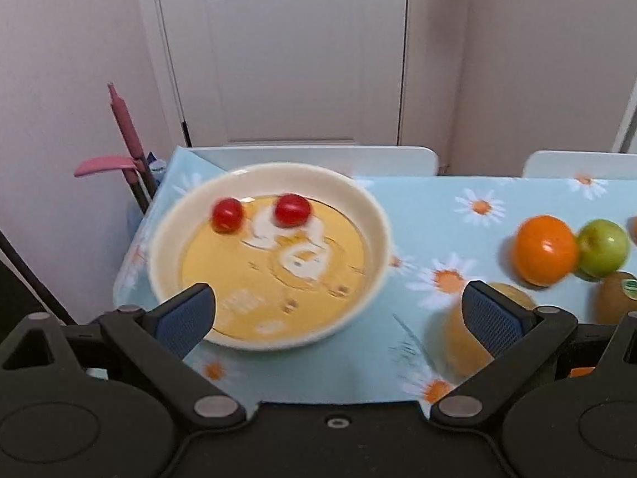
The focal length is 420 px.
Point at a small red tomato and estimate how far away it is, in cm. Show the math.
Position in the image: (292, 210)
Opposite edges: (274, 210), (311, 210)
Size in pixels = 311 - 274 = 37 px
Actual size ≈ 3.3 cm
Distance = focal length · actual size / size in pixels = 420 · 3.3 / 37 = 37.5 cm
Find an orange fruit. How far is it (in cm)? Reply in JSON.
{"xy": [545, 248], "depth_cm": 30.7}
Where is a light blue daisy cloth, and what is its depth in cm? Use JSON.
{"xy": [453, 225], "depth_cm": 38.7}
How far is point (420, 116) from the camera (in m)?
1.388
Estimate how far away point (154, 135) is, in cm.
129.5
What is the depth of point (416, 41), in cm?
120.7
